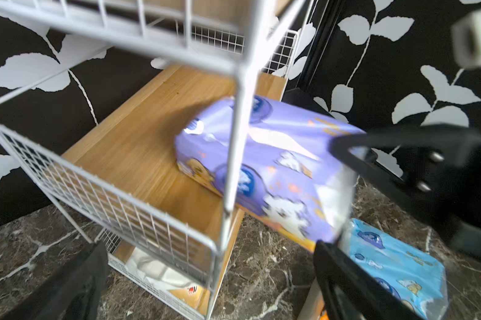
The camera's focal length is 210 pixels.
Expressed in the hand's own frame, the displacement to the blue pack is 33 cm to the right, 26 cm down and 15 cm forward.
